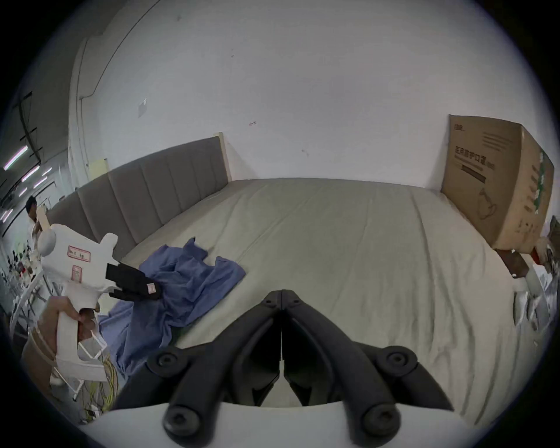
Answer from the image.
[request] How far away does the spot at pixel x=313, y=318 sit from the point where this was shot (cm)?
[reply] 7.4 cm
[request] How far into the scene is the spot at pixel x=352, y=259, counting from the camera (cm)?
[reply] 38.6 cm
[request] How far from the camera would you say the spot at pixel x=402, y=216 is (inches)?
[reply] 20.3 in
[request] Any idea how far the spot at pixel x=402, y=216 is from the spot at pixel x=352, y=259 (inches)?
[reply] 13.0 in
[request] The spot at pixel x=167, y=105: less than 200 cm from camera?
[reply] yep
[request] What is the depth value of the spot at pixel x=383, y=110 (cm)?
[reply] 65.3 cm
